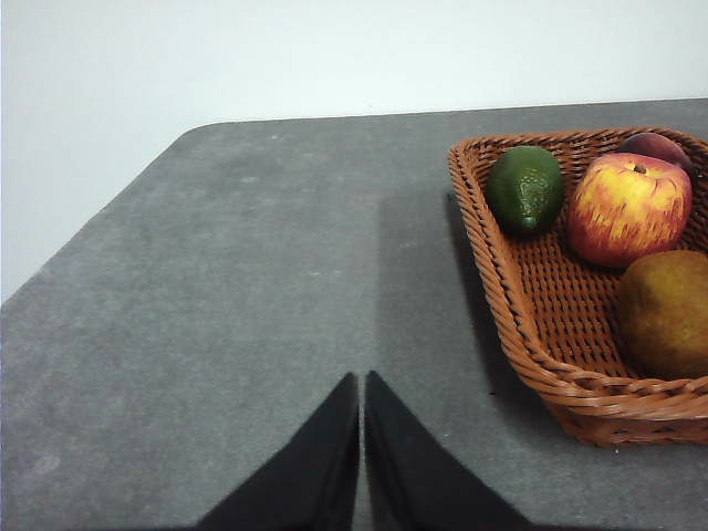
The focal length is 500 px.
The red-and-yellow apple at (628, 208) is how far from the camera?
around 0.301 m
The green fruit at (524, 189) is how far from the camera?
around 0.354 m
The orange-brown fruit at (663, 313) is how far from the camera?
around 0.241 m
